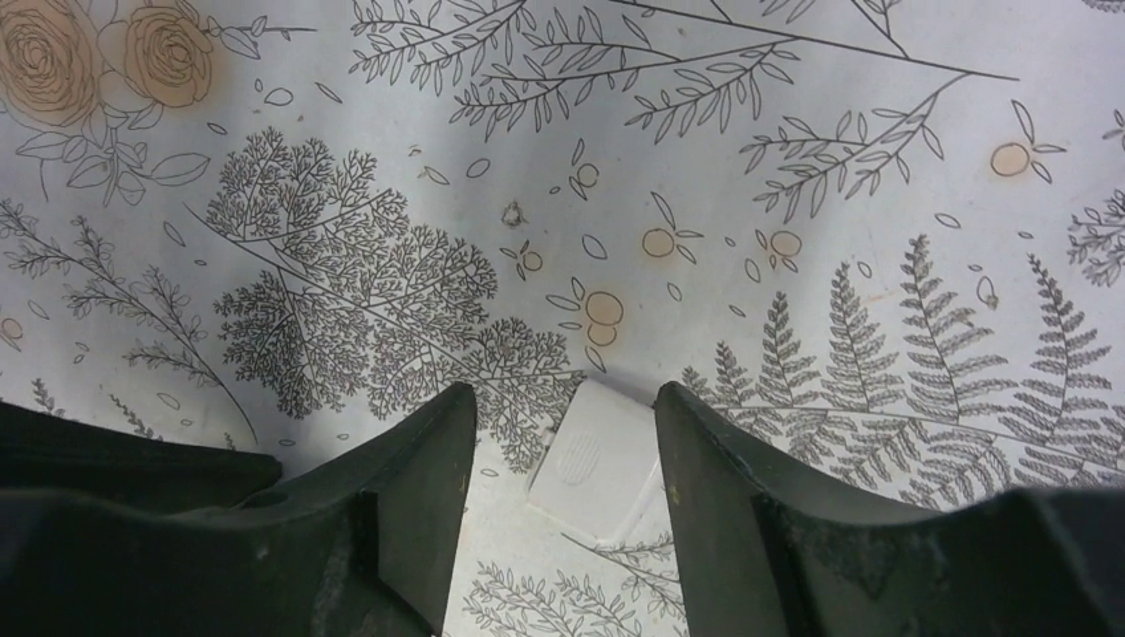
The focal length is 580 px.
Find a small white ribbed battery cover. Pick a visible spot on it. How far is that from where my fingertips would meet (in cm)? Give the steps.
Where the fingertips would meet: pixel (564, 395), depth ≈ 14.9 cm
Small white ribbed battery cover: pixel (600, 458), depth ≈ 17.3 cm
Forward = object depth − fingertip depth = 17.3 − 14.9 = 2.4 cm
Right of the fingertips ≈ 1.1 cm
Down from the fingertips ≈ 2.2 cm
Distance = √(forward² + right² + down²) = √(2.4² + 1.1² + 2.2²) = 3.4 cm
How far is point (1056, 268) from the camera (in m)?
0.146
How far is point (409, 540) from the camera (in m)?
0.088
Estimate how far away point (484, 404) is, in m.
0.180
